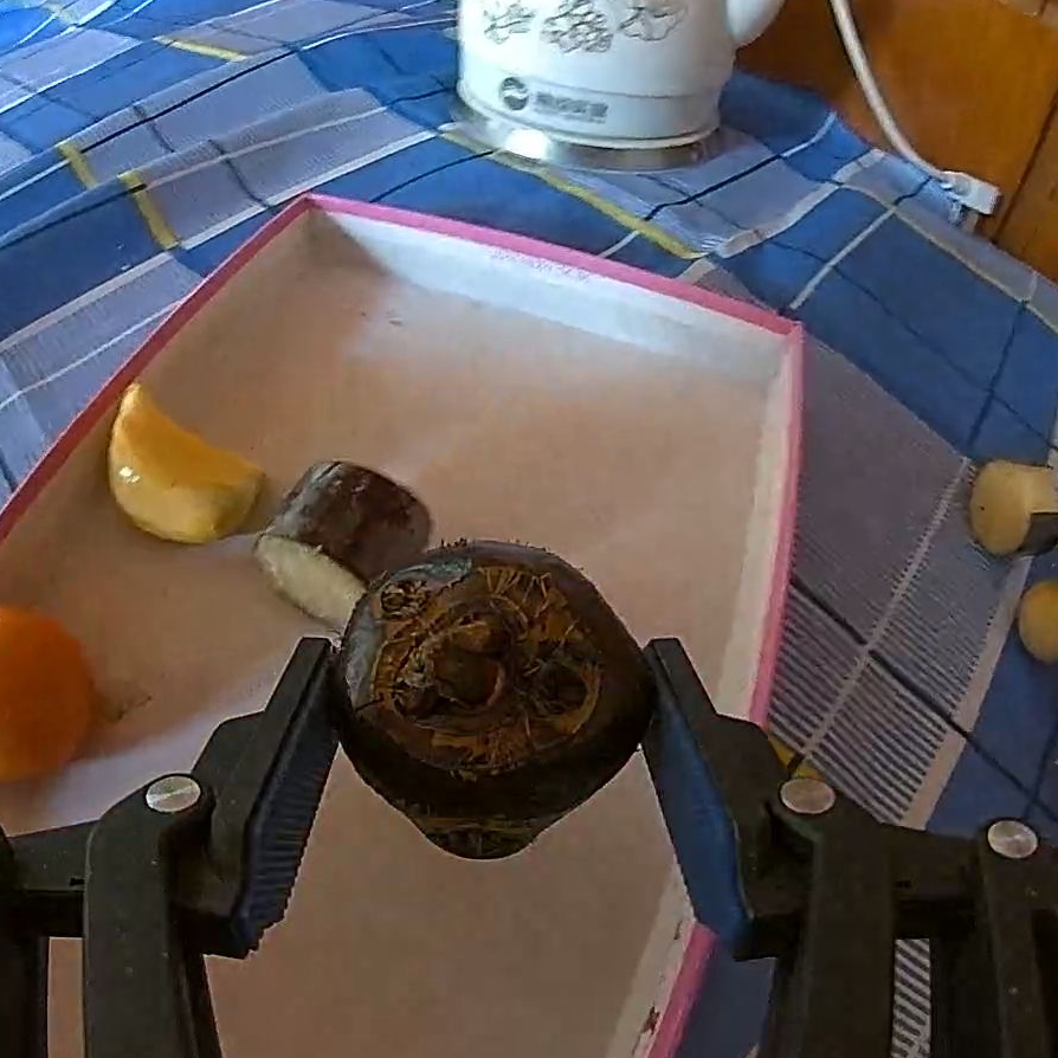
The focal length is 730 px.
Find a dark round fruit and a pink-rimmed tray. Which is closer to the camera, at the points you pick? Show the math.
Dark round fruit: at (492, 688), depth ~ 10.1 cm
Pink-rimmed tray: at (433, 1008), depth ~ 12.3 cm
Depths: 10.1 < 12.3
Answer: dark round fruit
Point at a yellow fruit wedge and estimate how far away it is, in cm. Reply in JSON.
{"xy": [178, 484], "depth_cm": 17.8}
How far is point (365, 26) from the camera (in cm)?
44.3
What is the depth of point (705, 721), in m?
0.095
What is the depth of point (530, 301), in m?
0.256
